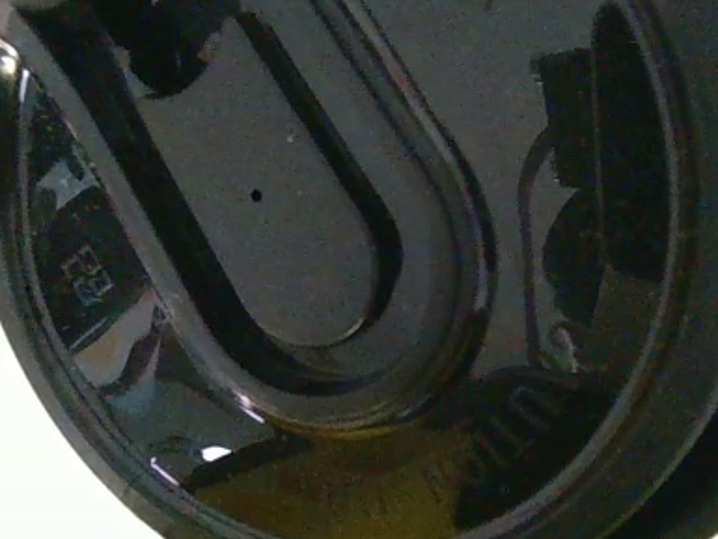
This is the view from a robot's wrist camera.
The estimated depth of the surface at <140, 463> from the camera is seventy-nine millimetres.
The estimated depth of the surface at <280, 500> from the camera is seventy-two millimetres.
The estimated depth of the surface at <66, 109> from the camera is seventy-six millimetres.
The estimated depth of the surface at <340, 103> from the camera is sixty-four millimetres.
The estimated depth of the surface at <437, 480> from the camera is sixty-four millimetres.
